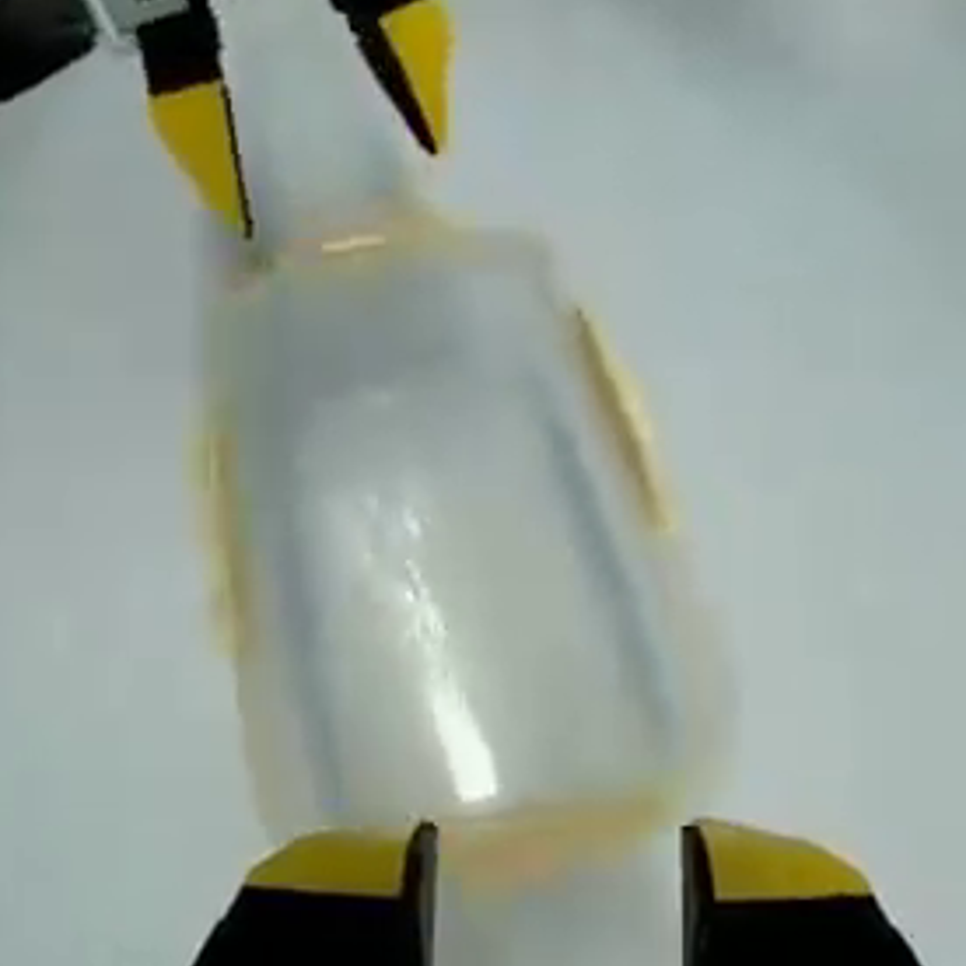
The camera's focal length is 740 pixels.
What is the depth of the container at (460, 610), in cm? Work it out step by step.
True size ≈ 15.7 cm
Edge pixels: (225, 610), (666, 497)
Size in pixels = √((666 − 225)² + (610 − 497)²) = 455 px
Distance = focal length × true size / size in pixels = 740 × 15.7 / 455 = 25.5 cm
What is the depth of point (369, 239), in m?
0.314
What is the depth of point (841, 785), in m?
0.215
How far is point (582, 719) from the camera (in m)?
0.223
